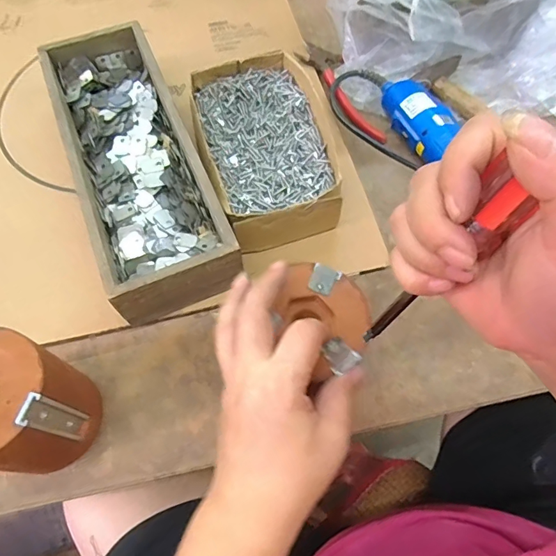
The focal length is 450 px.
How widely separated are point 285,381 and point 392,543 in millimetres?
185

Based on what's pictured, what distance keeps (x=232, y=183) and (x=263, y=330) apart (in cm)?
18.9

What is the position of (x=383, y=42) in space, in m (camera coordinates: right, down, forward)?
(0.110, -0.247, 0.470)

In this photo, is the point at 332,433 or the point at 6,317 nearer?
the point at 332,433

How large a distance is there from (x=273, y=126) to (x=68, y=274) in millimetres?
232

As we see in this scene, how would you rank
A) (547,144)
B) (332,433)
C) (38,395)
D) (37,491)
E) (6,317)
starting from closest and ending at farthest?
(547,144), (332,433), (38,395), (37,491), (6,317)

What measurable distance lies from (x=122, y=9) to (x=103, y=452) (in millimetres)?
498

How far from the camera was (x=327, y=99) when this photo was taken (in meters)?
0.47

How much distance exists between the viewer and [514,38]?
19.03 inches

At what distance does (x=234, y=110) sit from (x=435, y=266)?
1.029 feet

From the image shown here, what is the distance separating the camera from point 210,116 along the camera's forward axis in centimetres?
42.3

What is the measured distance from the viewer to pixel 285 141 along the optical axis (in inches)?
16.54

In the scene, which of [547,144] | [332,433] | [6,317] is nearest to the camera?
[547,144]

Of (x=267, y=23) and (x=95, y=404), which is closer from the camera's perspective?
(x=95, y=404)

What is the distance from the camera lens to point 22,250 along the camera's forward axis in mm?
400

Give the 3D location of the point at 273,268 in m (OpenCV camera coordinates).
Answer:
(-0.003, -0.006, 0.274)

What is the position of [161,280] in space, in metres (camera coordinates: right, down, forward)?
(-0.084, 0.002, 0.323)

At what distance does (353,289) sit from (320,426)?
0.301ft

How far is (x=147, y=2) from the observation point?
21.54 inches

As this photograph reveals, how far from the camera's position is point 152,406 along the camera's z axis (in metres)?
0.35

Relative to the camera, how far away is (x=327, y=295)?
0.949ft

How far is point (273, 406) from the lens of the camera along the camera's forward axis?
220 mm
